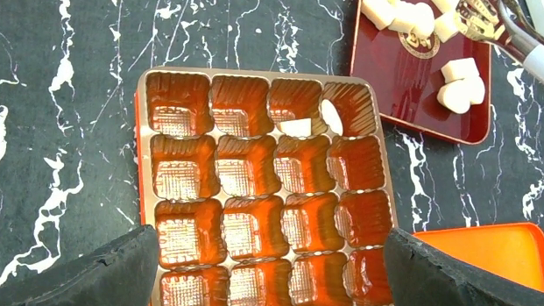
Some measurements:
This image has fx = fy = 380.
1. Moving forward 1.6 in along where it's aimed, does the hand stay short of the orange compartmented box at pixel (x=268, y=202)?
yes
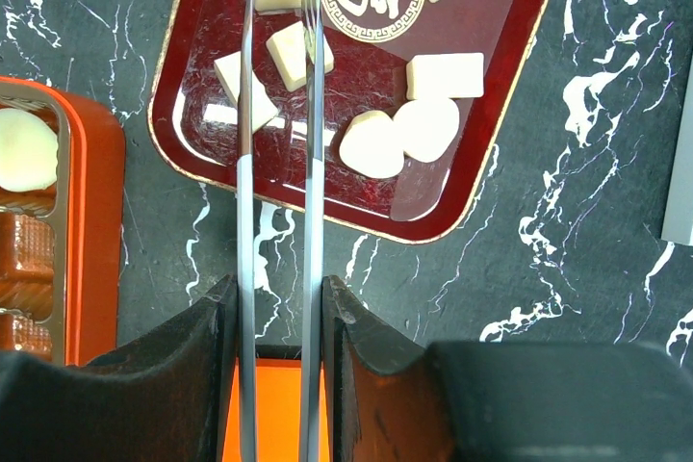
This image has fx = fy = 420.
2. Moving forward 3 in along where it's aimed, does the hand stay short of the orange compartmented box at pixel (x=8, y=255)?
no
